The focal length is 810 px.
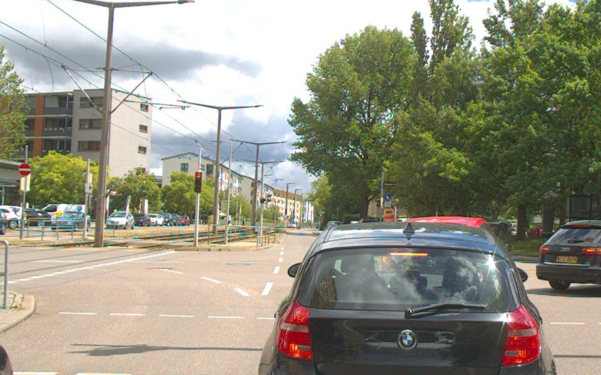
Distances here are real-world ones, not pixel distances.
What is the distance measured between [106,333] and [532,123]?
100 ft

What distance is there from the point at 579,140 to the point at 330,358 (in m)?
41.8

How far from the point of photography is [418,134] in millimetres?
53362

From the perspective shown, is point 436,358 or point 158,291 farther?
point 158,291

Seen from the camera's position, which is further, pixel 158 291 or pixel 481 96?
pixel 481 96

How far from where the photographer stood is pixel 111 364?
8016 mm

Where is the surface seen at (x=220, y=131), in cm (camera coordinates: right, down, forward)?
(-617, -414, 6374)

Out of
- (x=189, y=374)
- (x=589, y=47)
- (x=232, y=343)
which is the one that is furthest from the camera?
(x=589, y=47)

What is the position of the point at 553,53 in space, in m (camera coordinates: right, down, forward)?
(11.74, -5.96, 36.86)

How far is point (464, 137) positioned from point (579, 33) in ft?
54.9

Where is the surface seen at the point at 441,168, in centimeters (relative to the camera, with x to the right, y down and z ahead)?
(790, -103, 4504)

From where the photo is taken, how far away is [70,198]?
72.9m

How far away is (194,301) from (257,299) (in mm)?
1124

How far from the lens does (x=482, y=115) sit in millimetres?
46128

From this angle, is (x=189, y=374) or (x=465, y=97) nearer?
(x=189, y=374)

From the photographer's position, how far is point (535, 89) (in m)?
39.8

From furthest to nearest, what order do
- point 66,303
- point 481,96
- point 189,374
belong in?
point 481,96
point 66,303
point 189,374

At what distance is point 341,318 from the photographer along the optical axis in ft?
13.5

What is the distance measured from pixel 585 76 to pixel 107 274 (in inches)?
1046

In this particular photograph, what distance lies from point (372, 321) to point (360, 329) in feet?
0.37

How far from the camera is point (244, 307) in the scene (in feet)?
42.1

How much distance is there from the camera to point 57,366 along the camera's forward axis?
25.8 feet

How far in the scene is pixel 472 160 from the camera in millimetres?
44959
